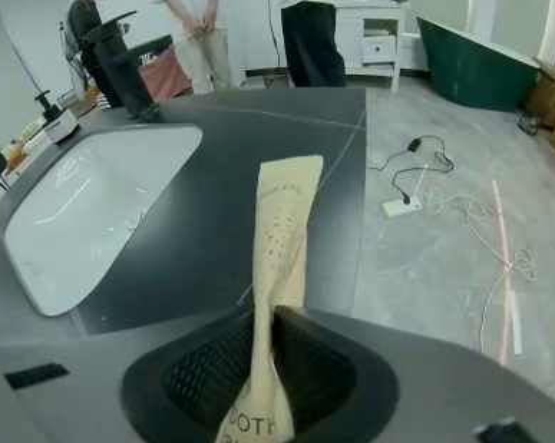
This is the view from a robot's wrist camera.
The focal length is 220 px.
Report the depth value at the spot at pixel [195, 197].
approximately 7.8 inches
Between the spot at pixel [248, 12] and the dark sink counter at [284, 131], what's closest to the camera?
the dark sink counter at [284, 131]
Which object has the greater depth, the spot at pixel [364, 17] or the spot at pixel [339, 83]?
the spot at pixel [364, 17]
